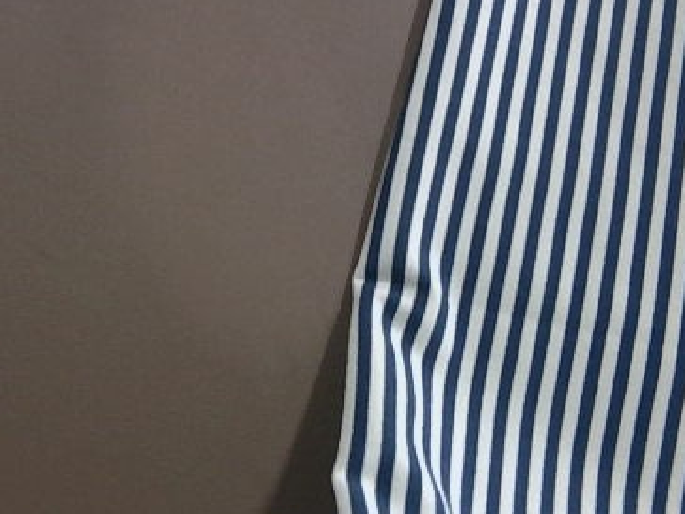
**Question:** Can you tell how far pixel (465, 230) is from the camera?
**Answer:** 215 millimeters

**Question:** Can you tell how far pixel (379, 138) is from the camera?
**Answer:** 215 millimeters

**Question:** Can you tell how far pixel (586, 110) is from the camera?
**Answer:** 222 millimeters

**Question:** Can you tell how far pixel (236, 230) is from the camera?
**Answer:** 211 millimeters

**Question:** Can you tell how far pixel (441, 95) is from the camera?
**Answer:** 217 millimeters

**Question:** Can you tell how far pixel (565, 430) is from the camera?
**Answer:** 213 millimeters

